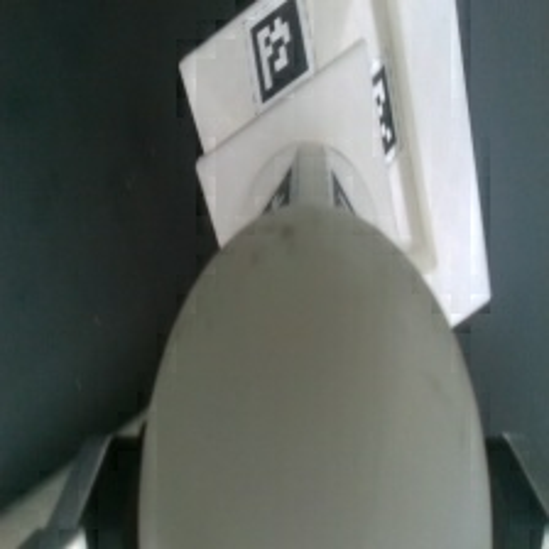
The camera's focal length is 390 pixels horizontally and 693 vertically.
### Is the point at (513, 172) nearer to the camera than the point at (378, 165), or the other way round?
The point at (378, 165), I think.

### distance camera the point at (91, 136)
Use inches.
7.1 in.

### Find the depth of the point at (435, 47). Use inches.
Its depth is about 5.7 in.

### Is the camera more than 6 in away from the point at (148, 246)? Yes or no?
yes

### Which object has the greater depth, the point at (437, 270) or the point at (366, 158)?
I'd go with the point at (437, 270).

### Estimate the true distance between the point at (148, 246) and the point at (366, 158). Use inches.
Roughly 4.7 in.

